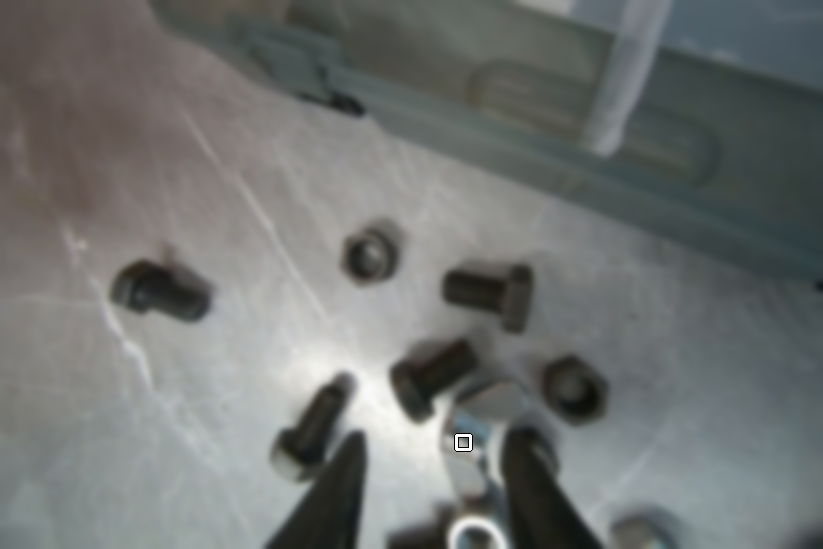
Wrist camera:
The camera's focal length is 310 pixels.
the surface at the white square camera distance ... 0.118 m
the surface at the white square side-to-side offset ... Right by 0.013 m
